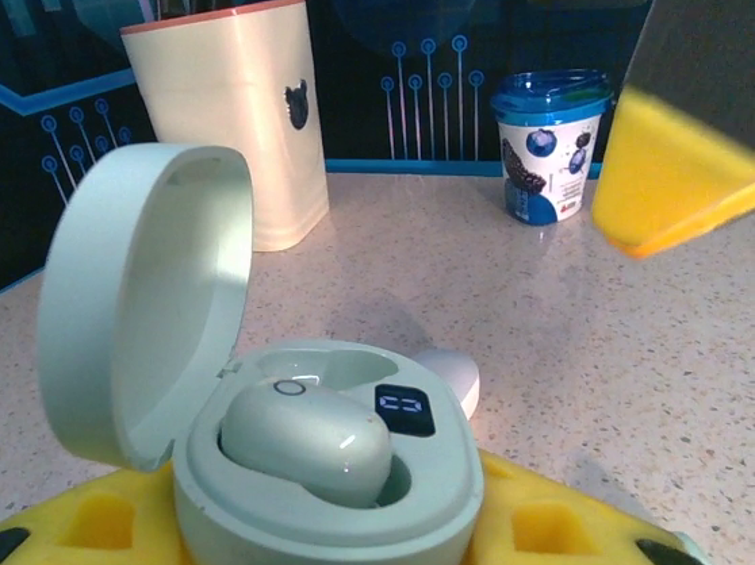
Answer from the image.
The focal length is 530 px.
* **longest side of the seated earbud:** 2.1 centimetres
* **camera-to-charging case near (142, 298) distance:** 7.6 centimetres
